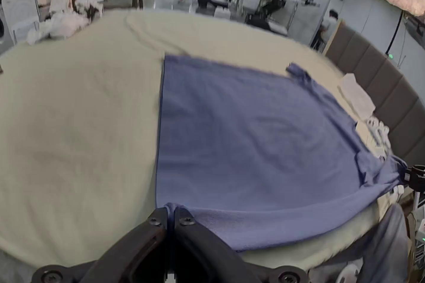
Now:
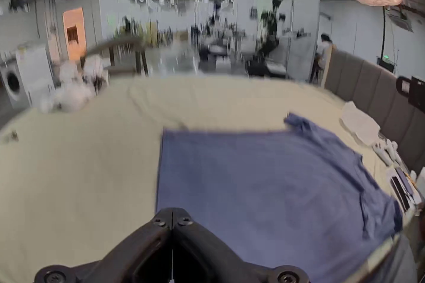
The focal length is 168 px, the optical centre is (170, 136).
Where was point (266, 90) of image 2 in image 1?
[269, 40]
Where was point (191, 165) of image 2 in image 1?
[195, 88]
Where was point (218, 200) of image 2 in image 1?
[224, 125]
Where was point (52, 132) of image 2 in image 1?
[40, 59]
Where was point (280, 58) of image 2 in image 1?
[283, 20]
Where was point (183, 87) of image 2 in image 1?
[183, 22]
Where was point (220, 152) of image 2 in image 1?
[224, 82]
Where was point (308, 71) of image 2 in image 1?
[309, 40]
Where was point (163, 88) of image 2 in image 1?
[162, 20]
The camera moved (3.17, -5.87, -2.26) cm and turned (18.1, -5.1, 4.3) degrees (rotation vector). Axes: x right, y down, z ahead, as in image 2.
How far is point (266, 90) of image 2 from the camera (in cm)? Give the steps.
Same point in image 1: (269, 40)
Lens distortion: too large to triangulate
Estimated depth: about 80.4 cm
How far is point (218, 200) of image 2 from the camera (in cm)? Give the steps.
Same point in image 1: (224, 125)
Lens distortion: too large to triangulate
Estimated depth: about 29.1 cm
